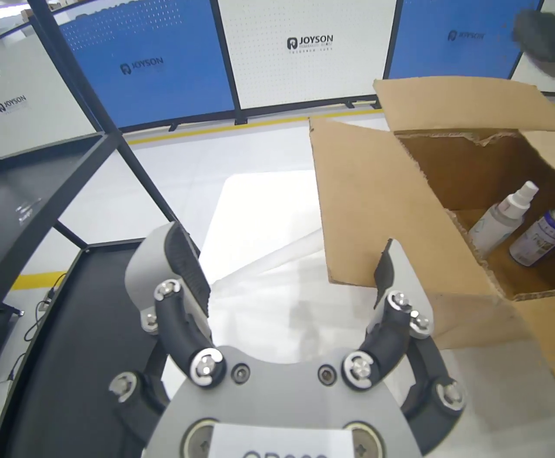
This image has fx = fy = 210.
measured depth of the open box near (377,207): 16.9 centimetres
the surface at (326,46)–the open box near (377,207) distance: 223.2 centimetres
the surface at (212,127) ↔ the surface at (271,350) distance: 231.9 centimetres
the surface at (456,212) depth estimate: 37.1 centimetres
closer: the surface at (244,14) or the surface at (436,132): The surface at (436,132)
the surface at (326,46) range from camera: 172.2 centimetres
range to the surface at (212,127): 211.3 centimetres
depth to the surface at (420,59): 179.9 centimetres
